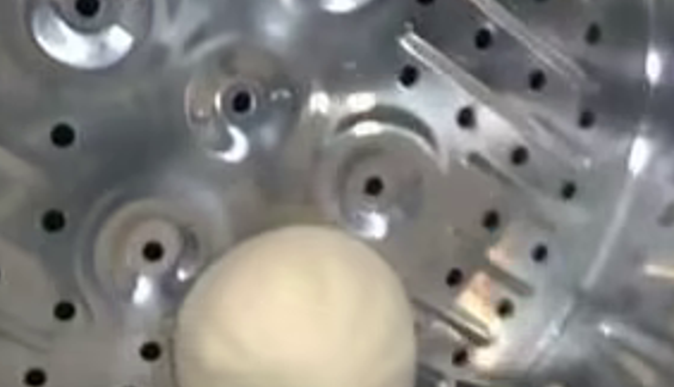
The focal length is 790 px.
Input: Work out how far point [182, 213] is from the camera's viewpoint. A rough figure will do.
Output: 9 in
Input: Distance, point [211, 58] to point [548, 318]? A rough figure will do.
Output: 6 in
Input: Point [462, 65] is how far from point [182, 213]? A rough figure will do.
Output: 4 in
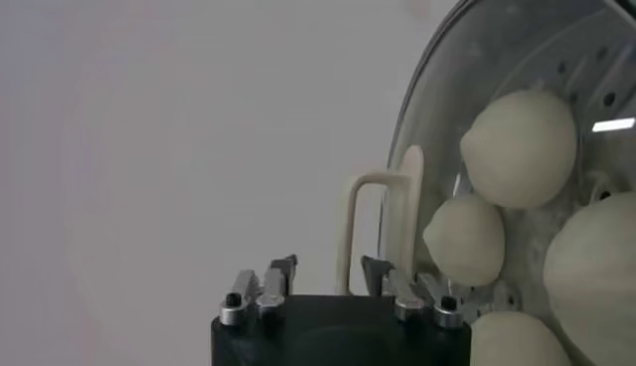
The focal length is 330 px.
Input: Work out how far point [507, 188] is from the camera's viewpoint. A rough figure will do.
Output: 8 in
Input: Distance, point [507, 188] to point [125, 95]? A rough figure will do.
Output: 21 in
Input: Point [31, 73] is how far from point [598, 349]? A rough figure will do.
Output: 28 in
